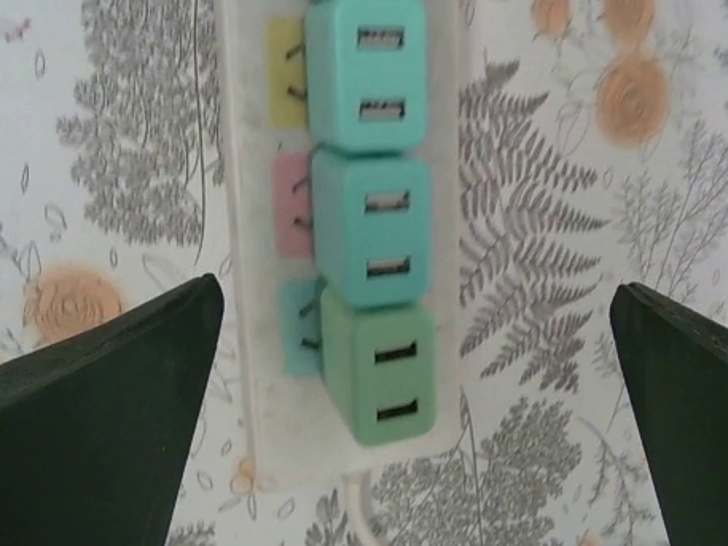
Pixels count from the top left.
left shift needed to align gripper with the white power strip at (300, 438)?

Yes.

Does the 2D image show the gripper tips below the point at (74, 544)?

No.

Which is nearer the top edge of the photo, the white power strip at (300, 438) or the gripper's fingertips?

The gripper's fingertips.

